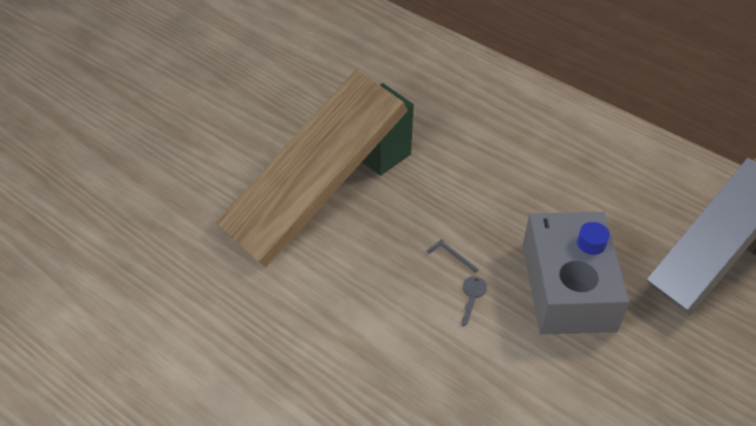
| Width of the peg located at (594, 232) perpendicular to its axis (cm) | 2.6 |
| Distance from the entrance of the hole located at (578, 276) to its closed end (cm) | 2.9 |
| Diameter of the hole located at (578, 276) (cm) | 3.4 |
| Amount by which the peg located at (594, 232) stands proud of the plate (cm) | 1.5 |
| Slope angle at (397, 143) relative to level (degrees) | 90 |
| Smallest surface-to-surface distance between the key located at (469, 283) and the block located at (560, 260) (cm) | 4.1 |
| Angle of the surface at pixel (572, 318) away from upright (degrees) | 0 |
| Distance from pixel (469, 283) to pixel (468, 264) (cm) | 2.1 |
